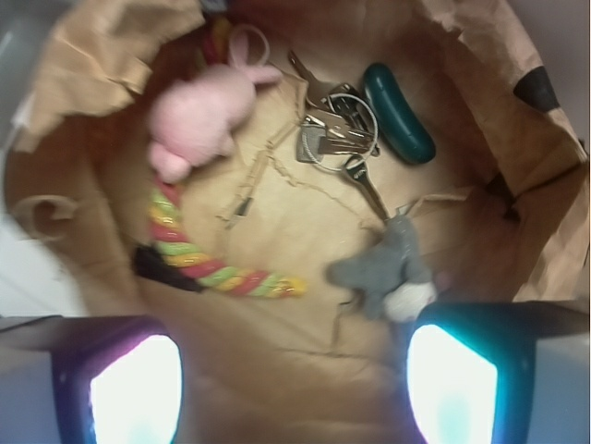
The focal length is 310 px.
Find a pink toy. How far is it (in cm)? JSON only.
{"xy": [199, 115], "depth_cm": 15.7}
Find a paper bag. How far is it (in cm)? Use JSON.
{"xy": [93, 55], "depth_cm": 10.8}
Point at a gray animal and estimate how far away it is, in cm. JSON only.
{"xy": [387, 270], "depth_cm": 18.6}
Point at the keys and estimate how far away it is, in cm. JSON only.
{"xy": [334, 129], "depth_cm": 20.8}
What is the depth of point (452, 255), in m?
0.22
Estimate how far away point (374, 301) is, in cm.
19.0
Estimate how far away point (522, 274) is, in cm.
12.9
